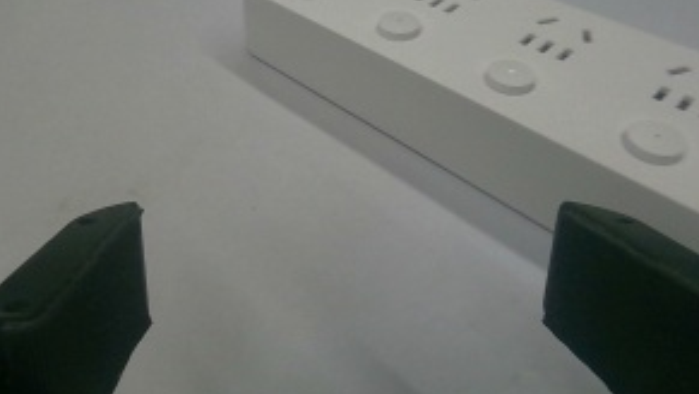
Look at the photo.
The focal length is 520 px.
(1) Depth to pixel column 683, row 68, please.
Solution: Around 16.8 centimetres
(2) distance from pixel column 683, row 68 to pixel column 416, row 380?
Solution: Around 12.3 centimetres
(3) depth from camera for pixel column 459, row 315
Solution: Around 14.5 centimetres
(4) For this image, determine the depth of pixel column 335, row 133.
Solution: Around 18.9 centimetres
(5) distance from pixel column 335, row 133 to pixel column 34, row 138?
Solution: Around 11.1 centimetres
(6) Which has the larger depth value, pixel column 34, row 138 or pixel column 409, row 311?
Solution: Pixel column 34, row 138
